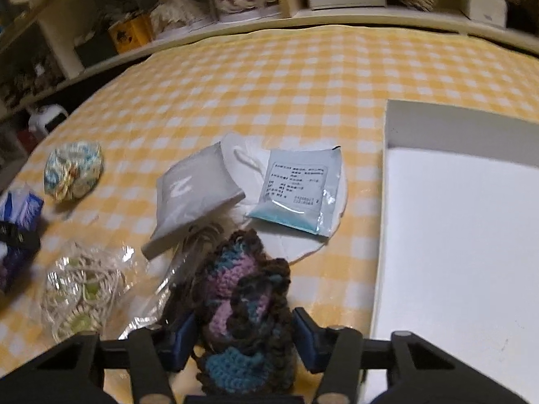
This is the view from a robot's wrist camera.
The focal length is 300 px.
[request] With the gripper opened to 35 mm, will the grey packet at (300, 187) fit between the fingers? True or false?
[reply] false
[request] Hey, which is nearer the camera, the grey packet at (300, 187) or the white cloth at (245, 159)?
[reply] the grey packet
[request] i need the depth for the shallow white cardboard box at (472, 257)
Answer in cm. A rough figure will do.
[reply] roughly 17 cm
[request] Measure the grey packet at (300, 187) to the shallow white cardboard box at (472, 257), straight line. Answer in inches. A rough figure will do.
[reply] roughly 6 in
